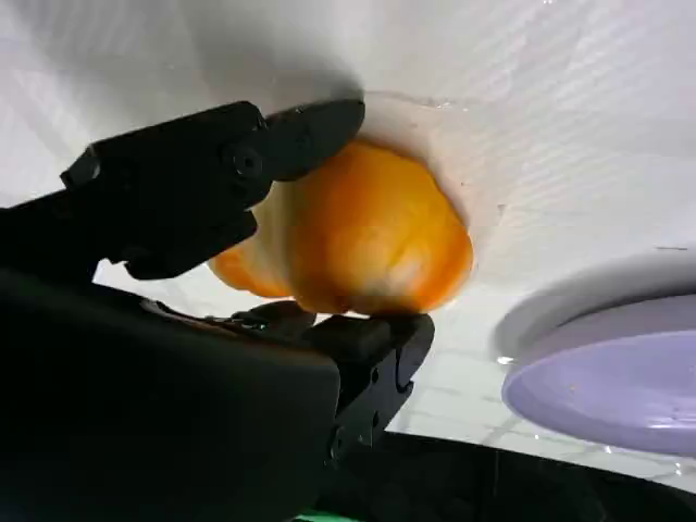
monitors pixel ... no monitors visible
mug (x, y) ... no mug in this image
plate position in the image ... [610, 381]
